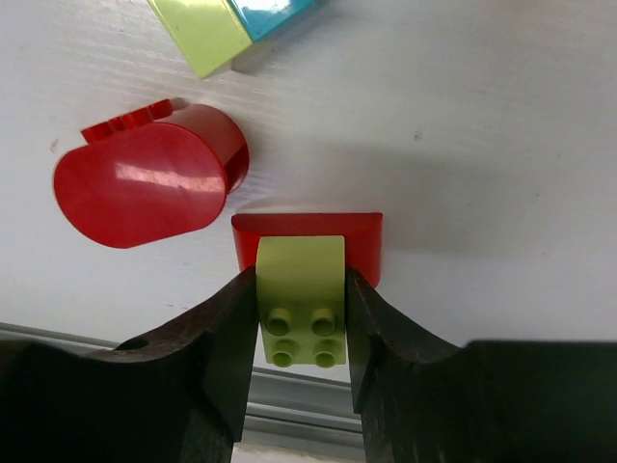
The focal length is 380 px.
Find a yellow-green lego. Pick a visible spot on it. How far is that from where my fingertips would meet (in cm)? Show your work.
Where the fingertips would meet: pixel (302, 277), depth ≈ 14.9 cm
Yellow-green lego: pixel (299, 269), depth ≈ 13.4 cm
Ahead = object depth - fingertip depth = 13.4 - 14.9 = -1.5 cm
Right of the fingertips ≈ 0.0 cm
Down from the fingertips ≈ -0.5 cm
Distance = √(ahead² + right² + down²) = √((-1.5)² + 0.0² + (-0.5)²) = 1.6 cm
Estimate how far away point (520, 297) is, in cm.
17.0
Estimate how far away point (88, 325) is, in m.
0.202
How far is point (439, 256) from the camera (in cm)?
16.4
